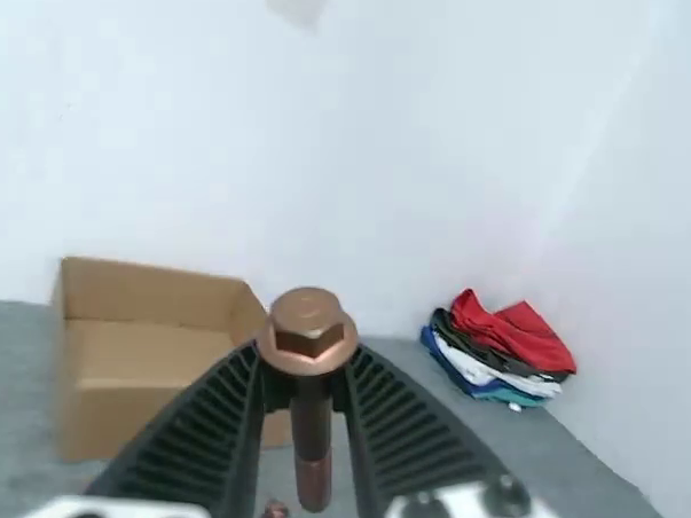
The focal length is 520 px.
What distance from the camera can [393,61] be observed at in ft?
1.889

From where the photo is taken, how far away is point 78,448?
0.349 m

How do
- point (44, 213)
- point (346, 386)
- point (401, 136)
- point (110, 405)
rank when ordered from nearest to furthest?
point (346, 386)
point (110, 405)
point (44, 213)
point (401, 136)

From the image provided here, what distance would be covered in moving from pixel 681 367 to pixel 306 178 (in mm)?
514

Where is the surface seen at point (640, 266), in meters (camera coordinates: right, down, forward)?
(0.395, 0.010, 0.704)

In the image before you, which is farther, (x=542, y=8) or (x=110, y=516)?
(x=542, y=8)

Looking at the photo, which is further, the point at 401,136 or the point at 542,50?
the point at 542,50

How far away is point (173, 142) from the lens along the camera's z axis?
50.5cm

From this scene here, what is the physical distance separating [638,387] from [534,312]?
183 mm

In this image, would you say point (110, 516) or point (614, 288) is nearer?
point (110, 516)

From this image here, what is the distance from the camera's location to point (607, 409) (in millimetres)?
711

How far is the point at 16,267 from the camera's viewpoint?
485 mm

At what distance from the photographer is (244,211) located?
57.4cm

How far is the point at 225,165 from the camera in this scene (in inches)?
21.25

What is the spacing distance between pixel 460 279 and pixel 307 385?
70.7cm

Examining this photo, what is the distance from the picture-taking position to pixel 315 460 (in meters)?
0.144

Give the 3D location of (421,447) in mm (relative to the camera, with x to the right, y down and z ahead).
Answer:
(13, 32, 89)

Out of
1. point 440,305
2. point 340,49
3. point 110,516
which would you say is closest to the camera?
point 110,516

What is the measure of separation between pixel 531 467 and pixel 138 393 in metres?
0.469

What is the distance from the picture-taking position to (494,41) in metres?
0.630

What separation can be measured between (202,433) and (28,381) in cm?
38.5

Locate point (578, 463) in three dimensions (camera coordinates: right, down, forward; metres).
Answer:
(0.297, 0.261, 0.670)

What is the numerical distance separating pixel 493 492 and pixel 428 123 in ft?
1.969
